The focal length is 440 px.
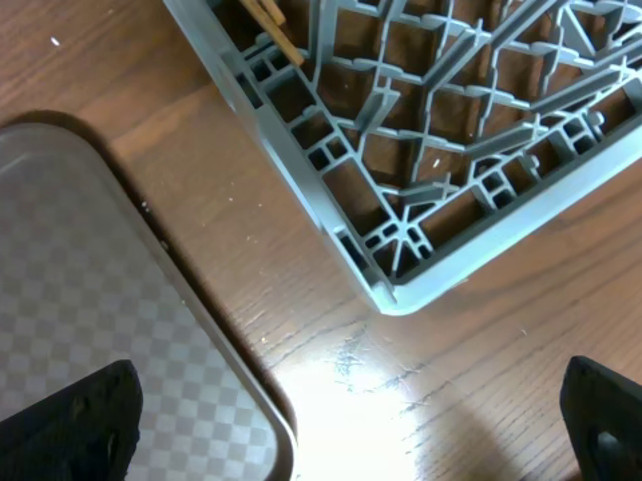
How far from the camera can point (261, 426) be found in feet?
0.985

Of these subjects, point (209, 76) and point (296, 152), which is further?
point (209, 76)

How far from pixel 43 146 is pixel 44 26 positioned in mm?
79

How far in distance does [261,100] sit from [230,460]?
9.42 inches

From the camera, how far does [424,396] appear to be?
0.304m

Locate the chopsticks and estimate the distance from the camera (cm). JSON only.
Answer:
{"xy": [268, 28], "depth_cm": 26.6}

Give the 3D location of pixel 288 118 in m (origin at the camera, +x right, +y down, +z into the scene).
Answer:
(-0.021, -0.081, 0.287)

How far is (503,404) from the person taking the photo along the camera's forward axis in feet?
1.002

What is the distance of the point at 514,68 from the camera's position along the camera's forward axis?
0.294 meters

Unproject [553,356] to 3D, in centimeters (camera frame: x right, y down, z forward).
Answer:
(16.8, 8.4, 30.5)

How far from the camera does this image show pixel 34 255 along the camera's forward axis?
0.293m

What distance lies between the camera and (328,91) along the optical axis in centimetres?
28.9

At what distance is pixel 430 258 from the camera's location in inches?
11.07

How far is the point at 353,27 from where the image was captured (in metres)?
0.289

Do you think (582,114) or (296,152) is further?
(582,114)

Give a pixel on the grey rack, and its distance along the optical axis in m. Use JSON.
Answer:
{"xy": [452, 241], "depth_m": 0.287}

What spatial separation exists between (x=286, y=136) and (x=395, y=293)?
0.387ft

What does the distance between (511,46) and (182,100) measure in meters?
0.226
